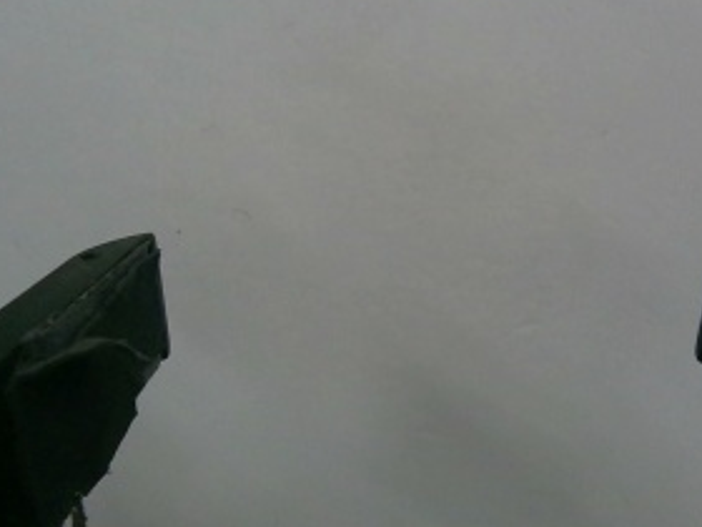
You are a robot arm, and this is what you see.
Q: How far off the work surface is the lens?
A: Around 16.0 cm
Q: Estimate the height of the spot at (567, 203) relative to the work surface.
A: Around 0.0 cm
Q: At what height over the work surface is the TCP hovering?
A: Around 5.6 cm
